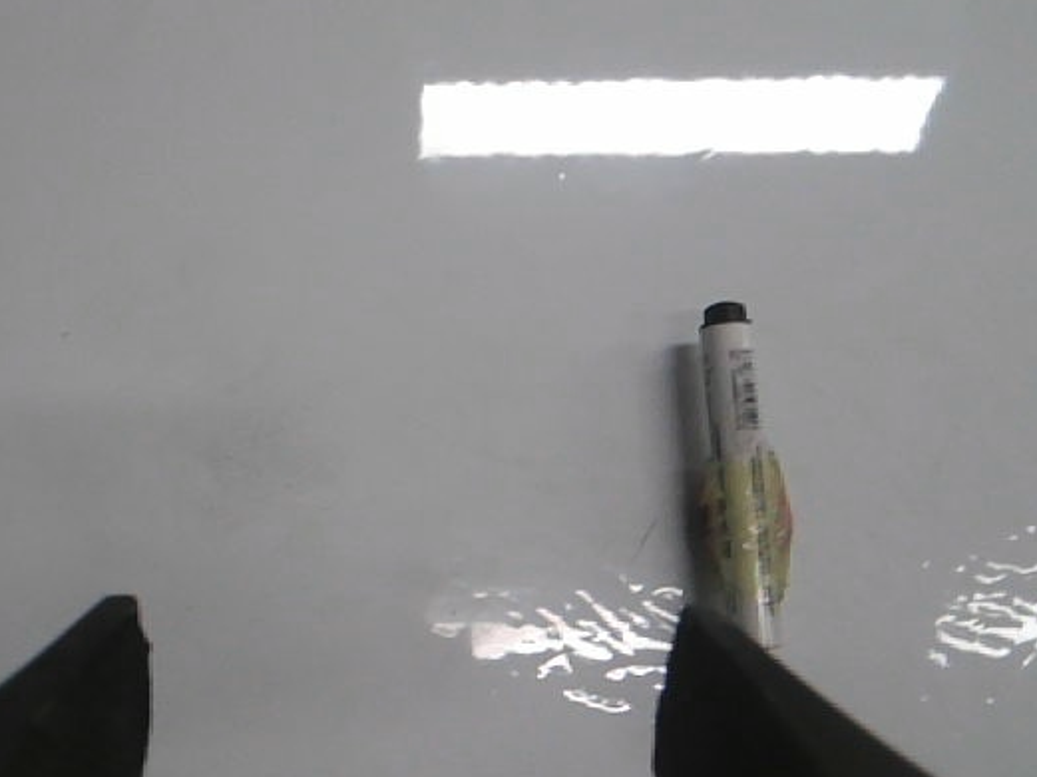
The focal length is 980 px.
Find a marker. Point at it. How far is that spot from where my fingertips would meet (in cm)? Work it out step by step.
Where the fingertips would meet: pixel (406, 669), depth ≈ 11.6 cm
Marker: pixel (747, 501), depth ≈ 29.8 cm
Forward = object depth − fingertip depth = 29.8 − 11.6 = 18.2 cm
Right of the fingertips ≈ 10.2 cm
Down from the fingertips ≈ 0.0 cm
Straight-line distance = √(forward² + right² + down²) = √(18.2² + 10.2² + 0.0²) = 20.9 cm
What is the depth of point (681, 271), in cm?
33.8
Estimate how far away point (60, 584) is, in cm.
30.1
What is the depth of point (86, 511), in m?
0.30
